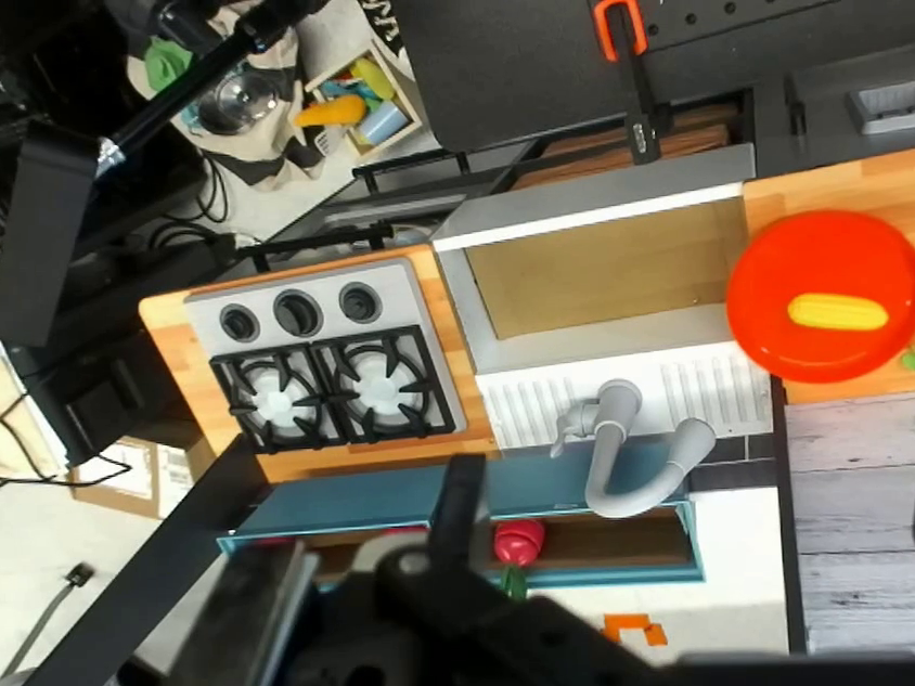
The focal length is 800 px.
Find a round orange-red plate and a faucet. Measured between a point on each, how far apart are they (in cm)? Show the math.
Round orange-red plate: at (835, 253), depth: about 76.1 cm
Faucet: at (598, 418), depth: about 89.8 cm
Offset across the image: about 27.5 cm
Depth offset = 89.8 - 76.1 = 13.7 cm
Distance = sqrt(offset across the image^2 + depth offset^2) = sqrt(27.5^2 + 13.7^2) = 30.7 cm
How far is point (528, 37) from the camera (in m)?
0.59
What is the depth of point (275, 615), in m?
0.10
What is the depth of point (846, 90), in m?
0.90
